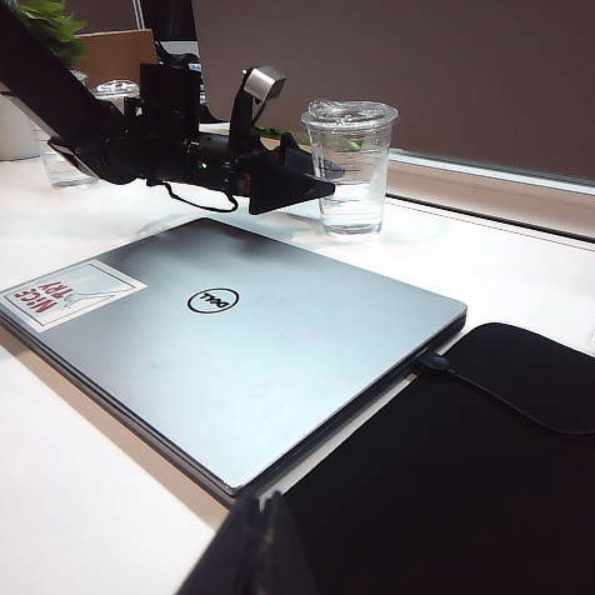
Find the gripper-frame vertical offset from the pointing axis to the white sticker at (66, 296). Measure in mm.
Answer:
162 millimeters down
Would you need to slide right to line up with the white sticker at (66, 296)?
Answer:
No
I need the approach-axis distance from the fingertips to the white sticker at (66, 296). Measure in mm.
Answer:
326 millimeters
